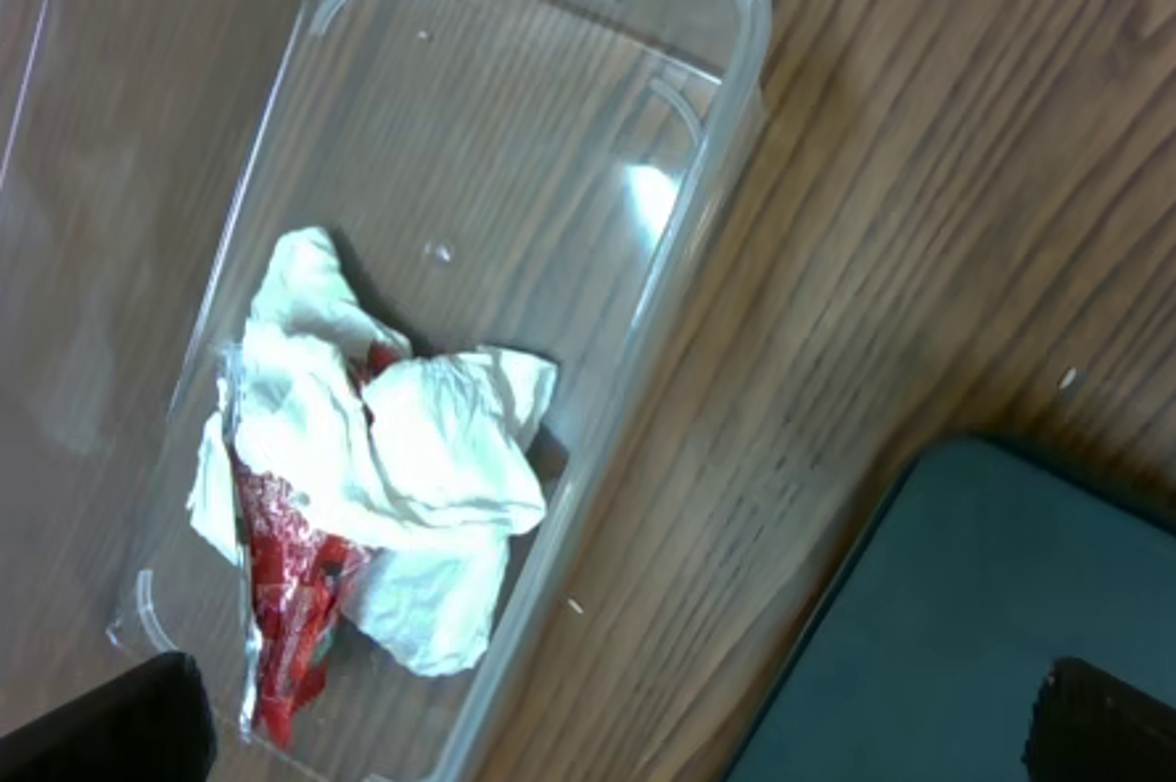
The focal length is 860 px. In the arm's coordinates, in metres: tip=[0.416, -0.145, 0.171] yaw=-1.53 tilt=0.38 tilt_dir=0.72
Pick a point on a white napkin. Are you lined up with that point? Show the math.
White napkin: at (416, 482)
Where the gripper would land: (760, 428)
Error right in the image: about -0.100 m
Error up in the image: about -0.016 m
Image right, in the arm's axes = (cos(yaw), sin(yaw)) = (cos(-1.53), sin(-1.53)) = (0.041, -0.999)
Image up, in the arm's axes = (-sin(yaw), cos(yaw)) = (0.999, 0.041)
Move = error right * image right + error up * image up = -0.100 * (0.041, -0.999) + (-0.016) * (0.999, 0.041) = (-0.020, 0.099) m
Target = tip + move = (0.416, -0.145) + (-0.020, 0.099) = (0.396, -0.046) m
Distance to move = sqrt((-0.020)^2 + 0.099^2) = 0.101 m
Lined up (within 0.02 m)? 0.101 >= 0.02, so no
